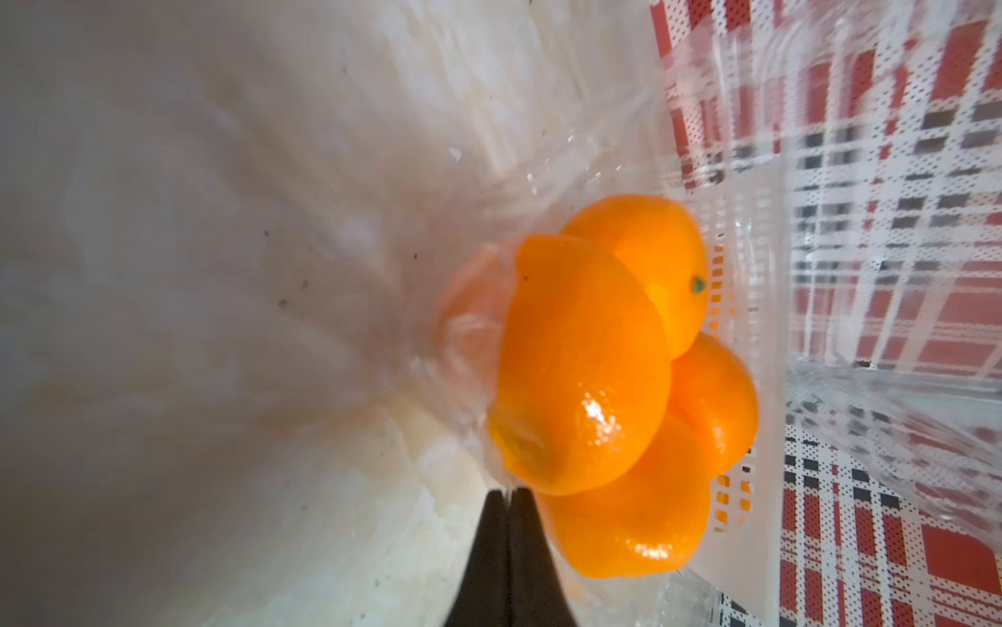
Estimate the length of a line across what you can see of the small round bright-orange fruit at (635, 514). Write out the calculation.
Physical size ≈ 6.5 cm
Edges: (566, 558), (707, 469)
Size in the image = √((707 - 566)² + (558 - 469)²) = 167 px
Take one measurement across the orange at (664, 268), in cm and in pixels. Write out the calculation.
Physical size ≈ 6.8 cm
Edges: (604, 198), (704, 315)
Size in the image = √((704 - 604)² + (315 - 198)²) = 154 px
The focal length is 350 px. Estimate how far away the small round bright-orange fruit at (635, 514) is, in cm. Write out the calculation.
Depth = focal length · physical size / size in the image = 350 · 6.5 / 167 = 13.6 cm
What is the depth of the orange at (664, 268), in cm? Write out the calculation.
Depth = focal length · physical size / size in the image = 350 · 6.8 / 154 = 15.5 cm
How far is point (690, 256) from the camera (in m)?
0.150
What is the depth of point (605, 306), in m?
0.101
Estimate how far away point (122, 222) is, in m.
0.068
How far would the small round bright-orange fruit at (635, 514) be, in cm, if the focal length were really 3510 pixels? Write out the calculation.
Depth = focal length · physical size / size in the image = 3510 · 6.5 / 167 = 136.6 cm
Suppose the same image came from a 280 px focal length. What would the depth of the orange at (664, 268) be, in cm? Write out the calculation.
Depth = focal length · physical size / size in the image = 280 · 6.8 / 154 = 12.4 cm
